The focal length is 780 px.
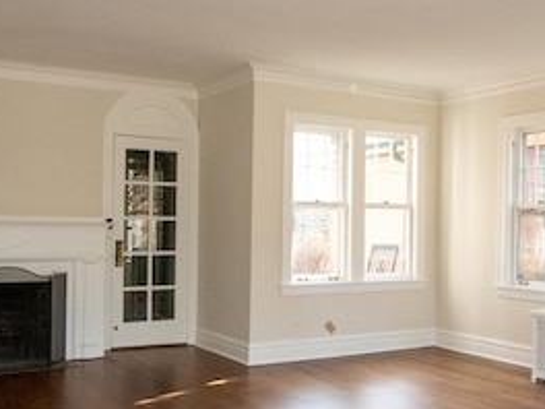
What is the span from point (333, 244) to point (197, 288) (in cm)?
145

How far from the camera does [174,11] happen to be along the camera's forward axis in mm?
5057

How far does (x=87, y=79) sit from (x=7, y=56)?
80cm

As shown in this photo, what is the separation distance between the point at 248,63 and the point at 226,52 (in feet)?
1.39

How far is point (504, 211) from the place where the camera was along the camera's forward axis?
6997mm

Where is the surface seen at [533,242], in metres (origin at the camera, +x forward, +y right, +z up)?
(6.81, 2.34, -0.34)

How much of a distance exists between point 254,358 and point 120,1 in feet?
10.7

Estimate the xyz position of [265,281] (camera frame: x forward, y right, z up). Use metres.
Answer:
(6.81, -0.06, -0.68)

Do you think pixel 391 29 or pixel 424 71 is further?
pixel 424 71

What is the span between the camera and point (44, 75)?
7036 mm

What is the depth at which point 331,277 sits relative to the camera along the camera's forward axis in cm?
723

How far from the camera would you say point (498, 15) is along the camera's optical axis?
4.93m

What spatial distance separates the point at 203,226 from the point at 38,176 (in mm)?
1589

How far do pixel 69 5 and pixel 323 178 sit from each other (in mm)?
3000

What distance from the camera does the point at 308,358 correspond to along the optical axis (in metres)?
6.96

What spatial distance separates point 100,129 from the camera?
730 centimetres

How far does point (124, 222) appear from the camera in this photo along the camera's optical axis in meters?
7.41

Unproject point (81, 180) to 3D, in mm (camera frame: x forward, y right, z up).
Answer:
(7201, -1733, 213)

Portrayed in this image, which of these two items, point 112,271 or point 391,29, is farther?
point 112,271

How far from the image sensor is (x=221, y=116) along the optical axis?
24.0 feet

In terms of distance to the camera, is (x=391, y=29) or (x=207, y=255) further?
(x=207, y=255)
